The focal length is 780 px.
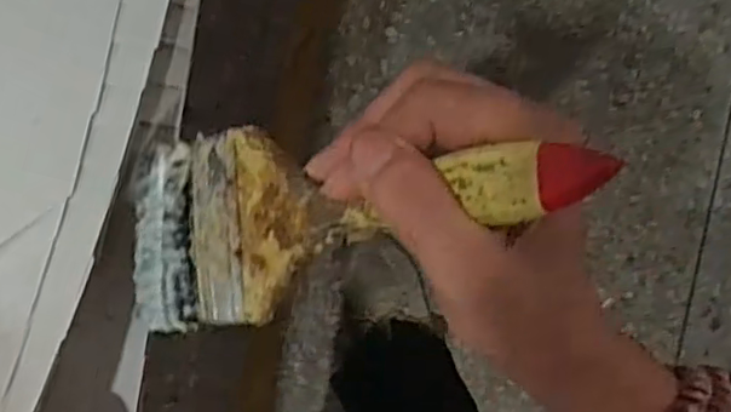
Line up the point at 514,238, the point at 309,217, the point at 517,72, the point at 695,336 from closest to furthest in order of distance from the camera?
the point at 514,238
the point at 309,217
the point at 517,72
the point at 695,336

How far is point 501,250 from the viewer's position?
0.751 ft

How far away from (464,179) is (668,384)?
0.101 metres

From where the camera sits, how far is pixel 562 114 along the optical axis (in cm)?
110.5

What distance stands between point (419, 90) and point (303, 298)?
2.942ft

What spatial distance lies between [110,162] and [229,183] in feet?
0.146

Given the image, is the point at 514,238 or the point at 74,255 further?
the point at 74,255

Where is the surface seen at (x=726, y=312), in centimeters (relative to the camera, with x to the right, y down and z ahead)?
(55.5, 16.3, 119.6)

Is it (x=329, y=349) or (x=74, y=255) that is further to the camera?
(x=329, y=349)

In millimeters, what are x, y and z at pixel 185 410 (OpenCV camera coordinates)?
(-255, 289, 1104)

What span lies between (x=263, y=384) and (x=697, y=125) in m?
0.738

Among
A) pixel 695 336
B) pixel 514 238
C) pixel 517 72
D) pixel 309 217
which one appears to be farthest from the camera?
pixel 695 336

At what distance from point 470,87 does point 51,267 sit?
169 millimetres

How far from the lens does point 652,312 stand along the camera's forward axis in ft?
3.796

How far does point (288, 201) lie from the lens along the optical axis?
0.272 meters

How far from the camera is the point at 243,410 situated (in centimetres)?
112.7

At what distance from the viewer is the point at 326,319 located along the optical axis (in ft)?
3.618

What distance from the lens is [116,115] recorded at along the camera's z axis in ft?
0.954

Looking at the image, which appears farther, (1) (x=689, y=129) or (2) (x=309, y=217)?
(1) (x=689, y=129)

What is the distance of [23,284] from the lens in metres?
0.293

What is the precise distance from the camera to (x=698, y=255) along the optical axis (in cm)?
117.5

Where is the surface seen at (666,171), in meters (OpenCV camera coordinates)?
(0.443, -0.051, 1.147)

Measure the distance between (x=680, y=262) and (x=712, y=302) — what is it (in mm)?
84
